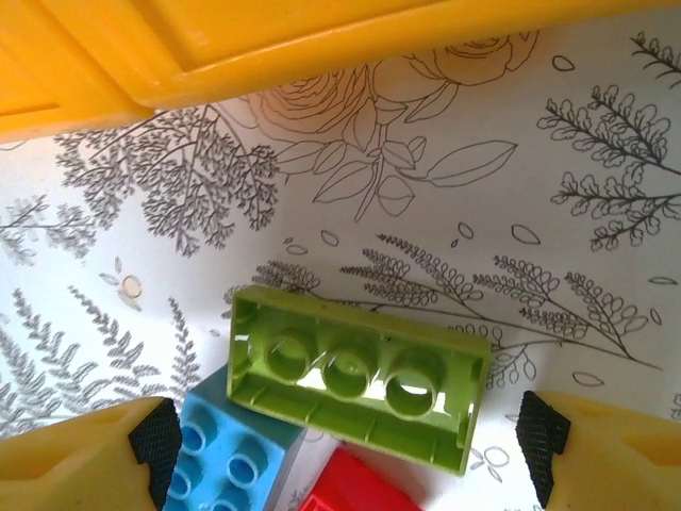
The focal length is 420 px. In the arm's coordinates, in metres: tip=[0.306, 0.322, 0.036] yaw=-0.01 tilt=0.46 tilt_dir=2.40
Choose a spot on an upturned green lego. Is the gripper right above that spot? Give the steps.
Upturned green lego: pixel (356, 378)
Going straight down, the gripper lands at: (362, 393)
Offset right in the image ≈ -0.003 m
Offset up in the image ≈ 0.003 m
Image right, in the arm's axes = (cos(yaw), sin(yaw)) = (cos(-0.01), sin(-0.01)) = (1.000, -0.010)
Image up, in the arm's axes = (-sin(yaw), cos(yaw)) = (0.010, 1.000)
Move = offset right × image right + offset up × image up = -0.003 × (1.000, -0.010) + 0.003 × (0.010, 1.000) = (-0.003, 0.003) m
Target = tip + move = (0.306, 0.322) + (-0.003, 0.003) = (0.303, 0.325) m
Distance to move = √((-0.003)² + 0.003²) = 0.004 m
Lined up (within 0.02 m)? 0.004 < 0.02, so yes
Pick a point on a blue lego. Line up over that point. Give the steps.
Blue lego: pixel (229, 458)
Going straight down, the gripper lands at: (362, 393)
Offset right in the image ≈ -0.034 m
Offset up in the image ≈ -0.018 m
Image right, in the arm's axes = (cos(yaw), sin(yaw)) = (cos(-0.01), sin(-0.01)) = (1.000, -0.010)
Image up, in the arm's axes = (-sin(yaw), cos(yaw)) = (0.010, 1.000)
Move = offset right × image right + offset up × image up = -0.034 × (1.000, -0.010) + (-0.018) × (0.010, 1.000) = (-0.034, -0.018) m
Target = tip + move = (0.306, 0.322) + (-0.034, -0.018) = (0.272, 0.304) m
Distance to move = √((-0.034)² + (-0.018)²) = 0.038 m
Already lined up (within 0.02 m)? 0.038 ≥ 0.02, so no
